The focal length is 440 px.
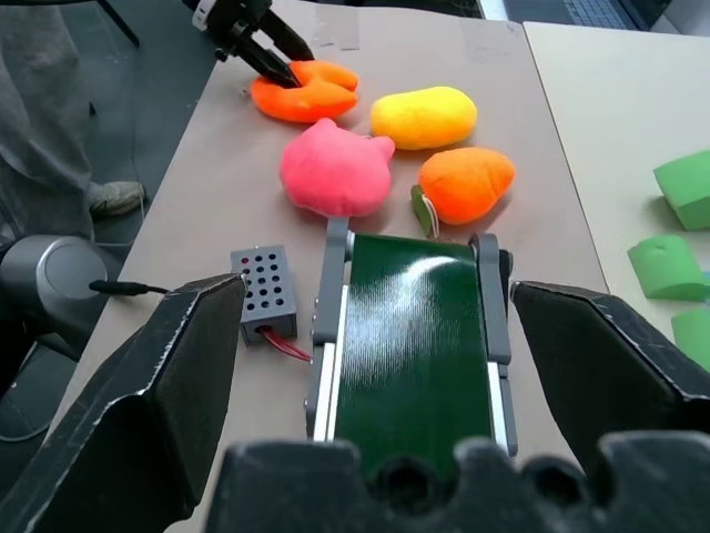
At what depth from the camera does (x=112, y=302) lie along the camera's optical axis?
315mm

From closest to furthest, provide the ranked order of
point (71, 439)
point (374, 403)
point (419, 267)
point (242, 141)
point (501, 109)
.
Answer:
point (71, 439)
point (374, 403)
point (419, 267)
point (242, 141)
point (501, 109)

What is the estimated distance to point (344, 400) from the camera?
0.221 meters

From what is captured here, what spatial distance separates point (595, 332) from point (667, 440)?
2.6 cm

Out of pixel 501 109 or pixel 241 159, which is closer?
pixel 241 159

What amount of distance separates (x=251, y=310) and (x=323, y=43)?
1.305 feet

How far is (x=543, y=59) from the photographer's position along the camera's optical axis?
1.844 ft

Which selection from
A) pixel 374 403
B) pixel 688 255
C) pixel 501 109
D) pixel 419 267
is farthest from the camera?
pixel 501 109

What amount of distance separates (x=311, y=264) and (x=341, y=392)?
13.9 cm

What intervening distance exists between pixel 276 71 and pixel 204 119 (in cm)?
8.8

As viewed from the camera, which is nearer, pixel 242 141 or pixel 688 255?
pixel 688 255

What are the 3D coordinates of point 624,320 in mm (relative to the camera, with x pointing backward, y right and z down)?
(-69, 44, 9)

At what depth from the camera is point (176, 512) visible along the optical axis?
0.067m

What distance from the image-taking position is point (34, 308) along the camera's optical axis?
0.374 metres

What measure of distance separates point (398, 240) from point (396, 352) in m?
0.080

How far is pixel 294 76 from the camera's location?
43.5 centimetres

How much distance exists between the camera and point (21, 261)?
14.71 inches

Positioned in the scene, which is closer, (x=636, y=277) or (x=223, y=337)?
(x=223, y=337)

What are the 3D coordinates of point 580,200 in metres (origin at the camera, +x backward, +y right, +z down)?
(-0.410, 0.219, -0.061)

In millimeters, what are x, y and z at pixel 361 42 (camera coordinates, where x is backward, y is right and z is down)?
(-547, 15, -280)

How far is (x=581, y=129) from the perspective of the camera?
18.82 inches

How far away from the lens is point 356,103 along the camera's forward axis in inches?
18.66

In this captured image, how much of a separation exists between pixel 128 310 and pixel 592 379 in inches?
12.22
